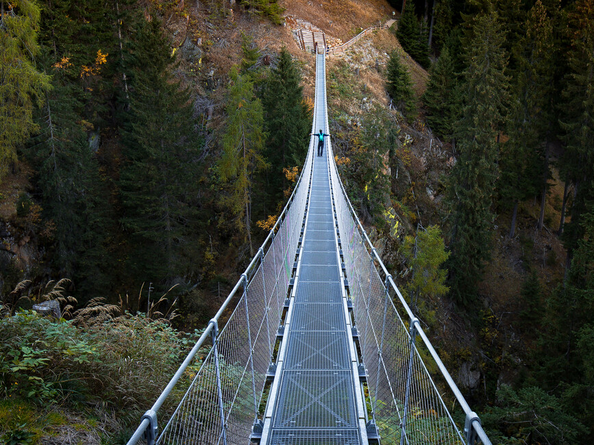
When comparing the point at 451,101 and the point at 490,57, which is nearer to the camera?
the point at 490,57

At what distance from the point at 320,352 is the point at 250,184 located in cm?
1322

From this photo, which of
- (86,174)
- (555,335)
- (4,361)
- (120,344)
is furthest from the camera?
(86,174)

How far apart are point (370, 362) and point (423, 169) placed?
19957 mm

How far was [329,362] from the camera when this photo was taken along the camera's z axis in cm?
463

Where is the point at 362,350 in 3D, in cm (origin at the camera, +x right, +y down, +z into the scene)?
(73, 143, 474)

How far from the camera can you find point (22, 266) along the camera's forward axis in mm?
15447

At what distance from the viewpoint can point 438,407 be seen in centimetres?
240

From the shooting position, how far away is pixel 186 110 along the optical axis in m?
18.1

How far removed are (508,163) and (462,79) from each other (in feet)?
26.3

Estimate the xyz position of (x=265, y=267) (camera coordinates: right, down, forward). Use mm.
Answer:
(-366, 530, 5078)

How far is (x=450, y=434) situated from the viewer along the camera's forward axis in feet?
7.55

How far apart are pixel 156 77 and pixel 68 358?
1581 cm

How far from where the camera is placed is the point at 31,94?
52.8 feet

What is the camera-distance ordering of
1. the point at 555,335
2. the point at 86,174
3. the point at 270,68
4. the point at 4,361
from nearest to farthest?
the point at 4,361, the point at 555,335, the point at 86,174, the point at 270,68

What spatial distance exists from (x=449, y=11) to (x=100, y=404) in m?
36.2

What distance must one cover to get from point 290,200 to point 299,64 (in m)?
18.3

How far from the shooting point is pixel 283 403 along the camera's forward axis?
13.1ft

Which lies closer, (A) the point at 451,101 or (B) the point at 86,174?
(B) the point at 86,174

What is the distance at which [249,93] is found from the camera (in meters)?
16.2

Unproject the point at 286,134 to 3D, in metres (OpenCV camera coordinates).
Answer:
(-0.43, -3.88, 18.89)

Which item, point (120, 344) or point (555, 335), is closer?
point (120, 344)

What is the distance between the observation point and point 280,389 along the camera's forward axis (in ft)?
13.7
